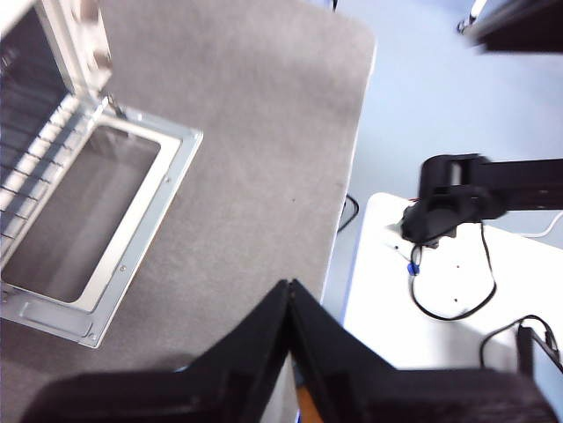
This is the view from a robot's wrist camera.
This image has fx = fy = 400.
Question: Given 20 centimeters, is the open door near (127,246) nearer the camera than that? (yes/no)
Answer: No.

Question: Give me the range from the camera to point (238,317).
Answer: 48.1 centimeters.

Question: Tell me how far into the scene point (206,208) sits, measured from the camera.
Answer: 53.5 centimeters.

Question: the depth at point (462,112)?
Answer: 167.3 centimeters.

Question: Work out how far the open door near (127,246) is from point (462,112).
Answer: 159.0 centimeters.

